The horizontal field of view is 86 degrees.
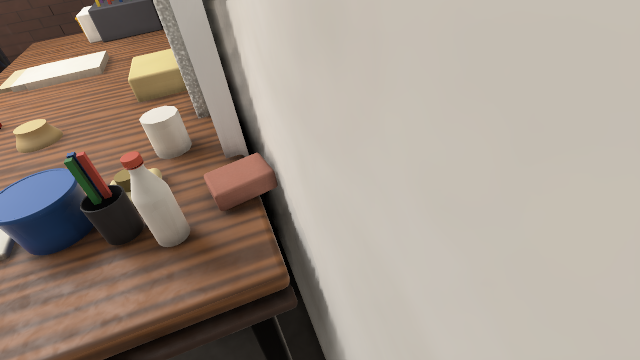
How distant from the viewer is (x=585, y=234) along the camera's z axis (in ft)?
0.267

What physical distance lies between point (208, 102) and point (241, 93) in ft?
0.798

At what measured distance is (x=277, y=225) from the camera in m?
1.502

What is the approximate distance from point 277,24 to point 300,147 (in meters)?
0.134

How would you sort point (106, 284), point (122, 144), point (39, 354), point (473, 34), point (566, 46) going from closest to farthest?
point (566, 46), point (473, 34), point (39, 354), point (106, 284), point (122, 144)

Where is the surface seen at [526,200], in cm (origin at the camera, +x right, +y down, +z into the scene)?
(5.7, 0.6, 9.6)

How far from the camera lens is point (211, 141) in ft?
3.242

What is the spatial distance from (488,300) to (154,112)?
97.1 centimetres

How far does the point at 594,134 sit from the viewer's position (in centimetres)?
7.2

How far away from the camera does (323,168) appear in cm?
31.9

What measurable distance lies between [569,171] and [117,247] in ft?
2.597

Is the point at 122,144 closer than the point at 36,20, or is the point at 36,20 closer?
the point at 122,144

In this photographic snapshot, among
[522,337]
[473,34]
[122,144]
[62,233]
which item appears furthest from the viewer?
[122,144]

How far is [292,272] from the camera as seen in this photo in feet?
5.046

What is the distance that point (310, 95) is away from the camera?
11.05 inches

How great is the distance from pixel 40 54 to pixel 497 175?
2.648 m

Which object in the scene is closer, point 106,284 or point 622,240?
point 622,240

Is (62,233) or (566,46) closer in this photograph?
(566,46)

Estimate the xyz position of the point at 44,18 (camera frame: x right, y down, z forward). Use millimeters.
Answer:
(-2073, -1215, 2591)

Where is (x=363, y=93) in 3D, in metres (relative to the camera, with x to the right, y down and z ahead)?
(0.023, -0.045, 0.178)

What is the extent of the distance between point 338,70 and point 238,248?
52.5cm

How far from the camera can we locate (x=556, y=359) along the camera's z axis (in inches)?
4.11

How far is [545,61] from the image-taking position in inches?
3.04
